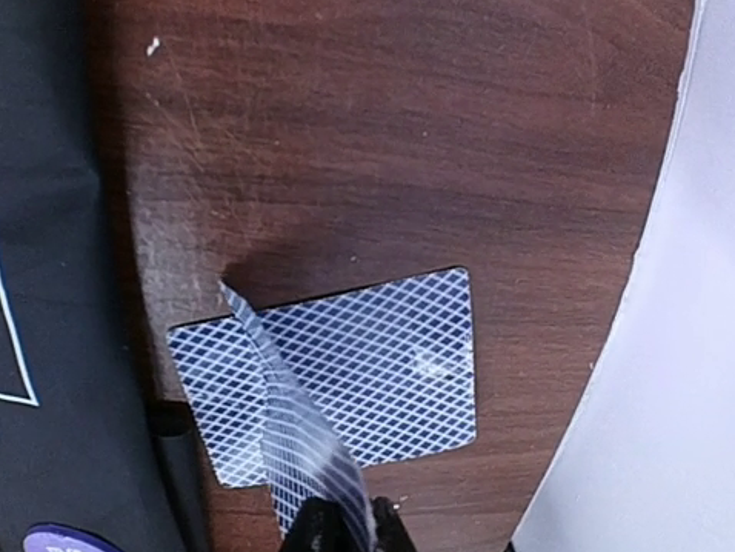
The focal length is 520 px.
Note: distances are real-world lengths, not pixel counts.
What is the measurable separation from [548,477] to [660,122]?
0.222 meters

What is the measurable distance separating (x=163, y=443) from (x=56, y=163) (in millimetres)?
84

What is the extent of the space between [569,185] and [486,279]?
37 mm

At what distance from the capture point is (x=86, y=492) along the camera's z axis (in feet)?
0.439

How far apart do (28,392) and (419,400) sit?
0.115 m

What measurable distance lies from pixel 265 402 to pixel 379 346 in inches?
1.42

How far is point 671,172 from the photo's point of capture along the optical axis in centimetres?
20.6

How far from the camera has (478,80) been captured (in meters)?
0.122

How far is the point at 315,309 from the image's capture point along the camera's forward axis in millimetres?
139

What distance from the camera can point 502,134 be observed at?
5.13 inches

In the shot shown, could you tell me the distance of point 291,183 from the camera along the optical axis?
122 millimetres

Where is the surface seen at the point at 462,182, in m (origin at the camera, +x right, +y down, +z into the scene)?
(0.025, -0.024, 0.134)

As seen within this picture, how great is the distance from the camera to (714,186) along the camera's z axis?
0.185 meters

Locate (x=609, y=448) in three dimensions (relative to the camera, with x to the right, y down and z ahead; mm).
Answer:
(126, 90, 243)

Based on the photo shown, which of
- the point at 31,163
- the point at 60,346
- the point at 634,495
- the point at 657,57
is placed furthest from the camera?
the point at 634,495

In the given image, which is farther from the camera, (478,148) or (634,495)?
(634,495)

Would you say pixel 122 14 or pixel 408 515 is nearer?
pixel 122 14

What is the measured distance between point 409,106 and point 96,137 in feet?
0.245

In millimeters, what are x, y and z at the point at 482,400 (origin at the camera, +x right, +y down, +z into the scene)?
(39, 43, 172)

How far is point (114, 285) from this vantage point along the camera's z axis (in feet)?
0.361

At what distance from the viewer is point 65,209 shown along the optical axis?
97 mm

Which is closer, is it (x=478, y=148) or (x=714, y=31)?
(x=478, y=148)

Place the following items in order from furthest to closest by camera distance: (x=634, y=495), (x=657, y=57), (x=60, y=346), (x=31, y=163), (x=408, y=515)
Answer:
1. (x=634, y=495)
2. (x=408, y=515)
3. (x=657, y=57)
4. (x=60, y=346)
5. (x=31, y=163)
